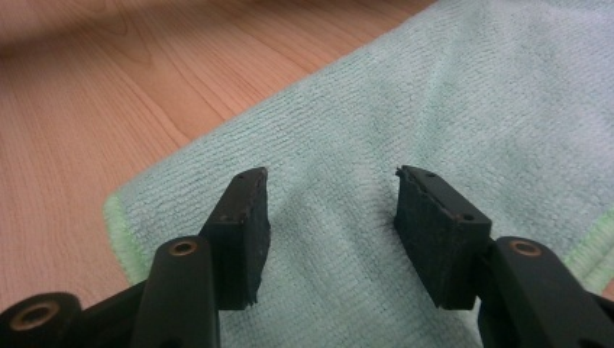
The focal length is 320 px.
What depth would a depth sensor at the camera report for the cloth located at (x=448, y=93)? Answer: approx. 13.5 centimetres
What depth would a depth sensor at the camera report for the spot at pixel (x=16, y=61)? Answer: approx. 18.8 centimetres
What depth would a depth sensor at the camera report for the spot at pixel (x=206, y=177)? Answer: approx. 11.2 centimetres
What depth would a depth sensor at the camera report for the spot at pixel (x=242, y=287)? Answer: approx. 7.2 centimetres
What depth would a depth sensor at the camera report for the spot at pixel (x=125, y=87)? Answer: approx. 16.6 centimetres
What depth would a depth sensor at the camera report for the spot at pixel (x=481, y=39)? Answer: approx. 16.2 centimetres
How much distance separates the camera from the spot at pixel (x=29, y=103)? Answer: approx. 16.5 centimetres
